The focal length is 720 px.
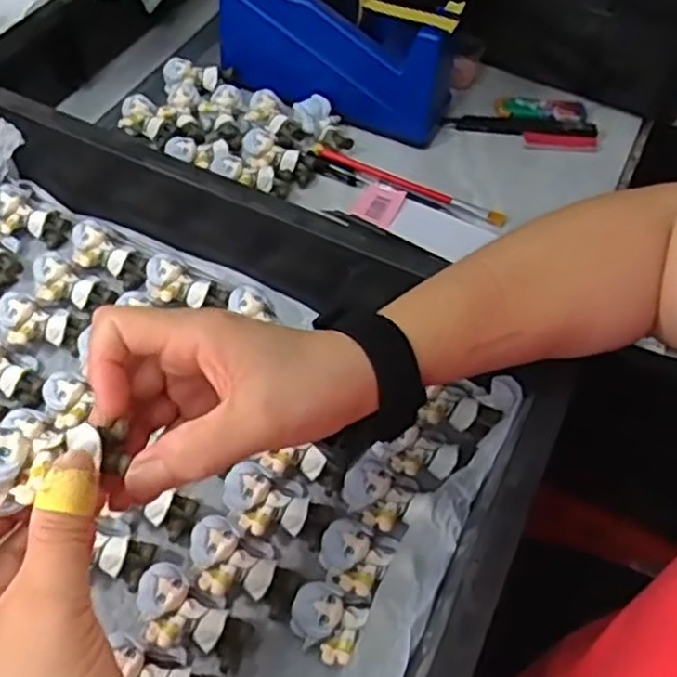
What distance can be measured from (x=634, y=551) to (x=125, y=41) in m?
0.697

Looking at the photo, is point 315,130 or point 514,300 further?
point 315,130

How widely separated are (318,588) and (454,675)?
9.5 centimetres

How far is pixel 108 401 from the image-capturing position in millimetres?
285

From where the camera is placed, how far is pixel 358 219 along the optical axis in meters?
0.552

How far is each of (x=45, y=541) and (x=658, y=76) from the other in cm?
59.0

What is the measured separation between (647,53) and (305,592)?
491 mm

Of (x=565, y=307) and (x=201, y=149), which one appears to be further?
(x=201, y=149)

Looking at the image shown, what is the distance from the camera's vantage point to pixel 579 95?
62.5 cm

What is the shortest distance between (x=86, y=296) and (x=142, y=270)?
0.145ft

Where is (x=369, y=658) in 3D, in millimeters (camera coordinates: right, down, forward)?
(14, 154, 353)

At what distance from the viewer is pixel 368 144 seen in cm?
60.6

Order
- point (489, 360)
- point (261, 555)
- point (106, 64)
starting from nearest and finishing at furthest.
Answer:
point (489, 360) → point (261, 555) → point (106, 64)

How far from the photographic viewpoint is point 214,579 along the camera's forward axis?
1.238 ft

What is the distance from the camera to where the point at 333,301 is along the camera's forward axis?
49.9 cm

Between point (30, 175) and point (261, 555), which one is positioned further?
point (30, 175)

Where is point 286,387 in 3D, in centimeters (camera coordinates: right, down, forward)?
(-2.1, 2.0, 28.9)

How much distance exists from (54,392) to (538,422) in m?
0.280

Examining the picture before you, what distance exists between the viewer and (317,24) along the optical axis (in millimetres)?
571

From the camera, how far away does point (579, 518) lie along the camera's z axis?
0.730 metres

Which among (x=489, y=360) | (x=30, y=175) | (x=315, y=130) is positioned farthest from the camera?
(x=315, y=130)

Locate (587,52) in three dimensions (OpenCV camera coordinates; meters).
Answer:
(0.210, -0.243, 0.625)

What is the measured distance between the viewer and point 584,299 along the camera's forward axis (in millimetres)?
356
